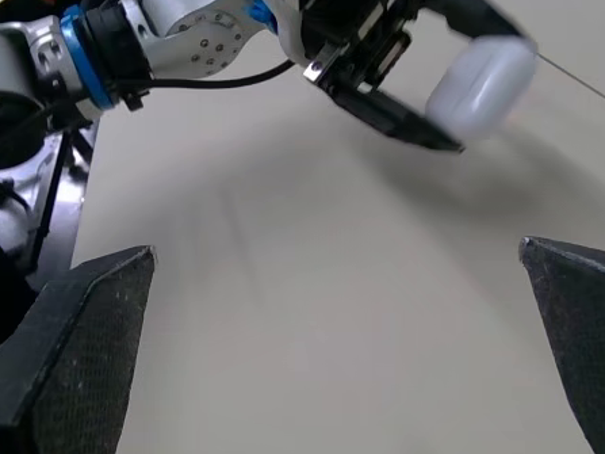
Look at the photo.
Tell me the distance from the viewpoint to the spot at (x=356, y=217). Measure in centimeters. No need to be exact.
34 cm
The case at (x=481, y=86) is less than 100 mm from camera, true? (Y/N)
N
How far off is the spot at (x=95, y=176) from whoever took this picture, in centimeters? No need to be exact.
50 cm
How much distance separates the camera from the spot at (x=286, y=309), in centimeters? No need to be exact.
31 cm
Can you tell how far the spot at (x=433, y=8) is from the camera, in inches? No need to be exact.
11 in
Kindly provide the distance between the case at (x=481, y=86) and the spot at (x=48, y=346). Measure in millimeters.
216 mm
